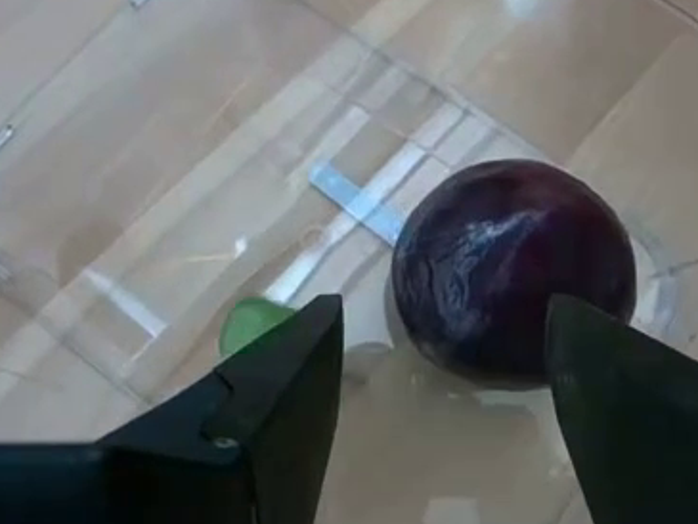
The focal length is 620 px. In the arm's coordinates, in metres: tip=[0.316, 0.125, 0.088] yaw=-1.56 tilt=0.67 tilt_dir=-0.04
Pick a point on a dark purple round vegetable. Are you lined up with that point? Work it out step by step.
Dark purple round vegetable: pixel (513, 236)
Going straight down, the gripper lands at: (423, 357)
Offset right in the picture ≈ 0.022 m
Offset up in the picture ≈ 0.030 m
Picture right, in the arm's axes = (cos(yaw), sin(yaw)) = (cos(-1.56), sin(-1.56)) = (0.011, -1.000)
Picture up, in the arm's axes = (-sin(yaw), cos(yaw)) = (1.000, 0.011)
Move = offset right × picture right + offset up × picture up = 0.022 × (0.011, -1.000) + 0.030 × (1.000, 0.011) = (0.030, -0.022) m
Goal = tip + move = (0.316, 0.125) + (0.030, -0.022) = (0.346, 0.103) m
Length of the move = √(0.030² + (-0.022)²) = 0.037 m
Lined up (within 0.02 m)? 0.037 ≥ 0.02, so no
